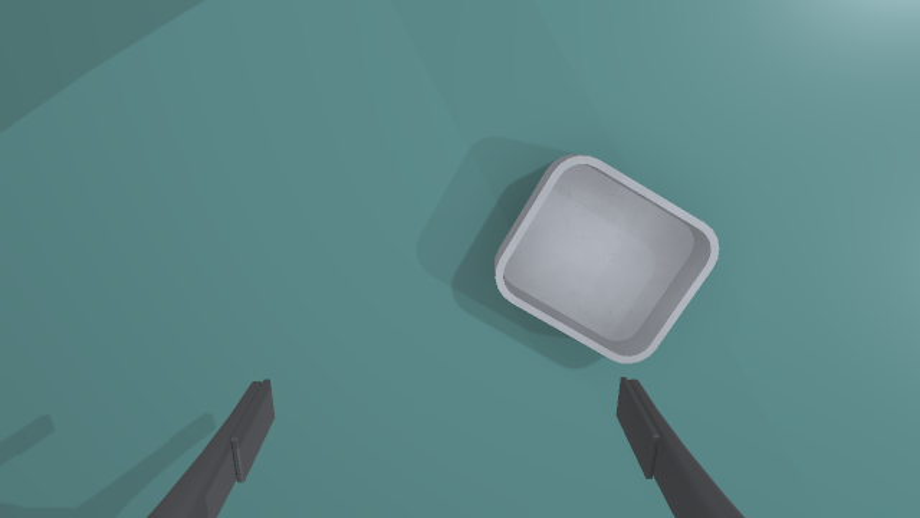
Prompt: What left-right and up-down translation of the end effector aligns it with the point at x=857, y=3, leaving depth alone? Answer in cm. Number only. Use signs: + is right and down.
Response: [23.5, -11.2]

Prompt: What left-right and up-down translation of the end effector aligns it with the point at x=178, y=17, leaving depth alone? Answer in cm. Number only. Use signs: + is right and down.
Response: [-16.0, -10.5]

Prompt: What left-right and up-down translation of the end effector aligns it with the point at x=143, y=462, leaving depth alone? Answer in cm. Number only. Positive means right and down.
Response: [-21.9, 18.9]

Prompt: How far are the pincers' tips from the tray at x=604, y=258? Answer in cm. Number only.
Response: 23.0

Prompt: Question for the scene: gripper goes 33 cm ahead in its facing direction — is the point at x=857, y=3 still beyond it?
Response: No

